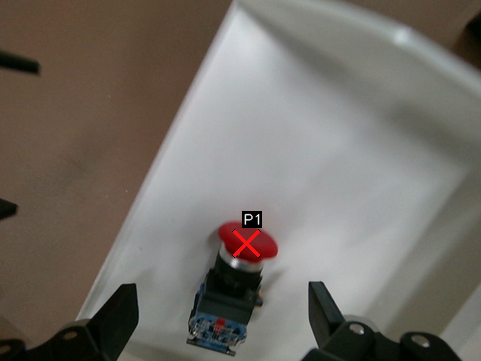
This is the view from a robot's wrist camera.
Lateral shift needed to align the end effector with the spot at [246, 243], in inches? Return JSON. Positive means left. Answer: {"left_in": -0.5}
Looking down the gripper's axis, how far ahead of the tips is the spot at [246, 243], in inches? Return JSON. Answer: {"answer_in": 0.9}
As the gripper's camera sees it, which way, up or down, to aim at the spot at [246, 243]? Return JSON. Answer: {"answer": "up"}
